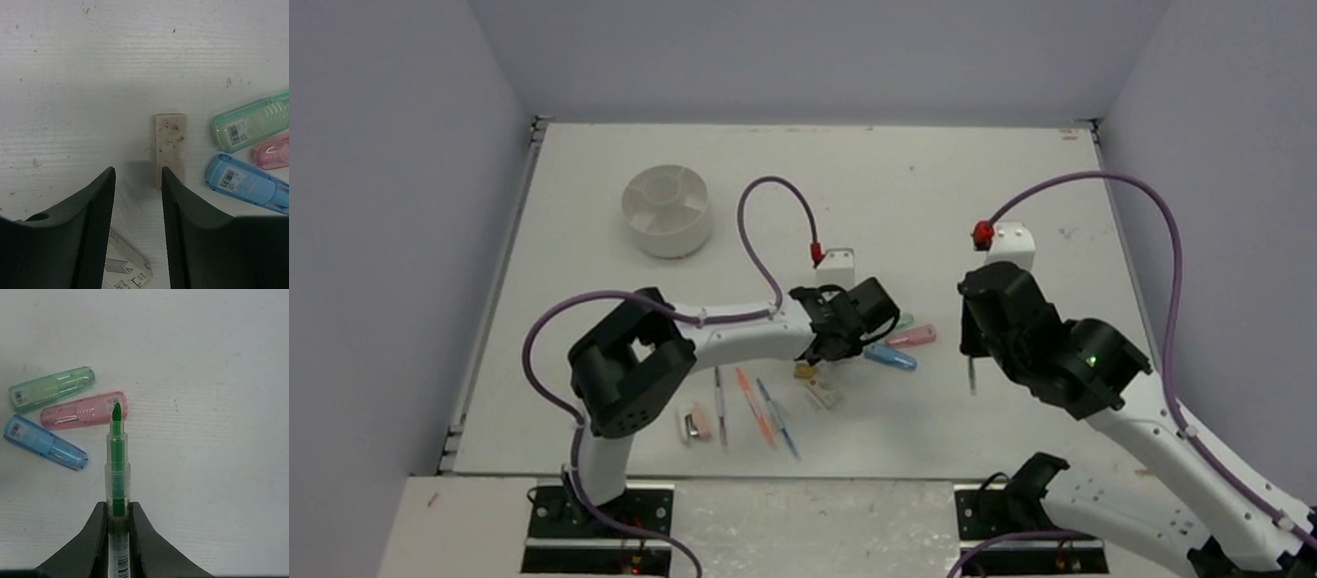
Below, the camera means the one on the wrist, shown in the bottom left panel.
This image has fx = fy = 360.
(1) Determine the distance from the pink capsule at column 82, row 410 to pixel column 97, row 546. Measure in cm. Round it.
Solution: about 26 centimetres
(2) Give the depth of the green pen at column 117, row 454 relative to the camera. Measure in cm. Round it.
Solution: about 13 centimetres
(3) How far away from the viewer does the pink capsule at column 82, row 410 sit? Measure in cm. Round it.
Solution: about 34 centimetres
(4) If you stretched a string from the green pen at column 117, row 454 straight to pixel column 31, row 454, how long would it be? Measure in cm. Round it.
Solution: about 24 centimetres
